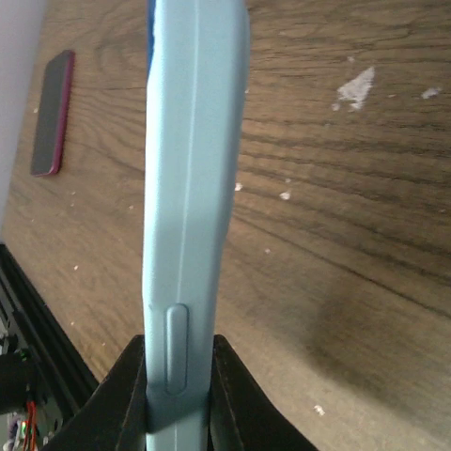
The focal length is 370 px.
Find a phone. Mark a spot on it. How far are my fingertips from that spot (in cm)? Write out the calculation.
Where the fingertips would meet: at (178, 357), depth ≈ 9.5 cm
Phone: at (46, 160), depth ≈ 42.7 cm
Ahead = object depth − fingertip depth = 42.7 − 9.5 = 33.2 cm
Right of the fingertips ≈ -14.9 cm
Down from the fingertips ≈ -11.1 cm
Straight-line distance = √(ahead² + right² + down²) = √(33.2² + (-14.9)² + (-11.1)²) = 38.0 cm
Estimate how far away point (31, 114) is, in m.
0.516
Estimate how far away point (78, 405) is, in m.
0.328
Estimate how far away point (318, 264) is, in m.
0.172
